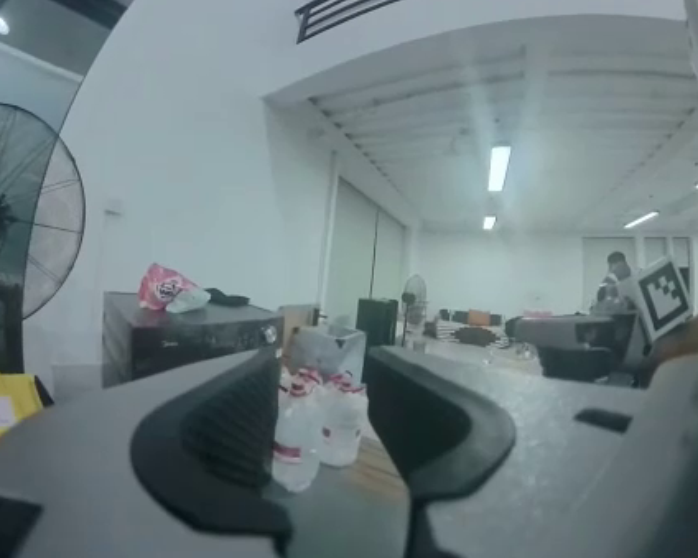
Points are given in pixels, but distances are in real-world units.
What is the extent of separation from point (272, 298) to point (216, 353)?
1.372 m

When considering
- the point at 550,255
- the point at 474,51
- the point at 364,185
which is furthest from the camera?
the point at 550,255

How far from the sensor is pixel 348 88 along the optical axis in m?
1.803

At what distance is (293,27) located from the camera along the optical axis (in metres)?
1.672

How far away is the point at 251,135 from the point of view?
1580 millimetres

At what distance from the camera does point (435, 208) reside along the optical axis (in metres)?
5.168

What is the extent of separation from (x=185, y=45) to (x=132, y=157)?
0.853m

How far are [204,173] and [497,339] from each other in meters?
6.612

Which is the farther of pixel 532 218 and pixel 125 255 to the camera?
pixel 532 218

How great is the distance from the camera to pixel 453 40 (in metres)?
0.978

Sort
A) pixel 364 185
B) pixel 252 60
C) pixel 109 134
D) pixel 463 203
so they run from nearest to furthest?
pixel 109 134 < pixel 252 60 < pixel 364 185 < pixel 463 203

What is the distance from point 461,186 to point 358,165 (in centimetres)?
194.2

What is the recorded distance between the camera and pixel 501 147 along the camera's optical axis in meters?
1.943

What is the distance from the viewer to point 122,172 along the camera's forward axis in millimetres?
888

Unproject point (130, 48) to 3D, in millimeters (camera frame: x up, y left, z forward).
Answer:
(1203, 1184, 665)

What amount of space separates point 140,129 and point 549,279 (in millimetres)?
7765

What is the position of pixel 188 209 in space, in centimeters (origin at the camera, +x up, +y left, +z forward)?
(39.4, 97.9, 128.2)

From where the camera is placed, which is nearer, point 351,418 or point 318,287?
point 351,418

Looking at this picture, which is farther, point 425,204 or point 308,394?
point 425,204

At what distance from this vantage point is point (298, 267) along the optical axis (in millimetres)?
2348

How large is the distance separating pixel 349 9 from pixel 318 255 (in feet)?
8.092

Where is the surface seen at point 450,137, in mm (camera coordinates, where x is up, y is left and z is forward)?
(1573, -1206, 2461)

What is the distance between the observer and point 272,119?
5.699 ft
